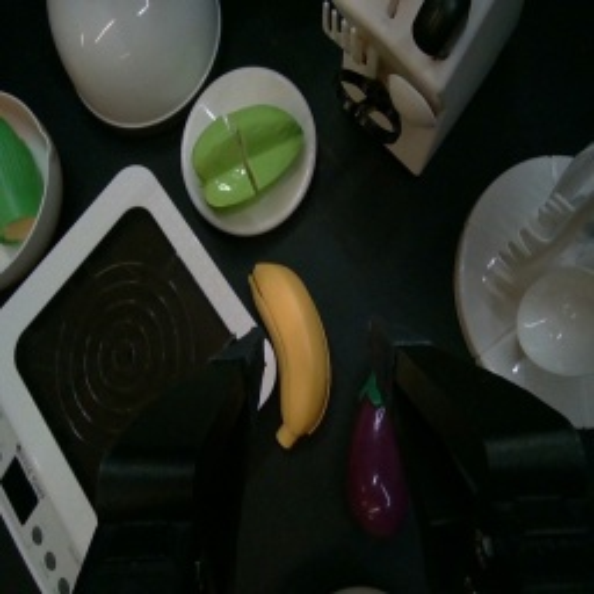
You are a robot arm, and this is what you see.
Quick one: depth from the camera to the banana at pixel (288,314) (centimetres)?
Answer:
roughly 23.0 centimetres
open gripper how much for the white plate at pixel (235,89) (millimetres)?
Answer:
roughly 98 millimetres
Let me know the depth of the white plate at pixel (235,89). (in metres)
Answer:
roughly 0.278 metres
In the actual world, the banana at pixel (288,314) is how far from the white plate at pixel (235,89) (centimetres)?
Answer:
roughly 14.3 centimetres
